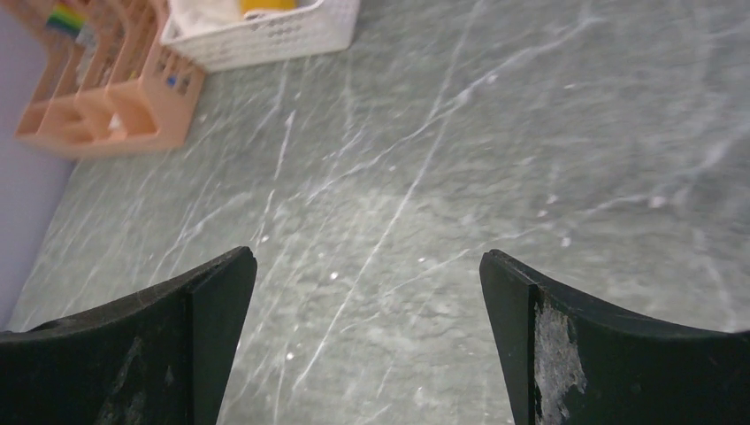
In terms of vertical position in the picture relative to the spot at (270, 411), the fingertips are further up.
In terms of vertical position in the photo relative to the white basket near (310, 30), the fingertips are further down.
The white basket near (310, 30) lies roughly 42.1 cm from the fingertips.
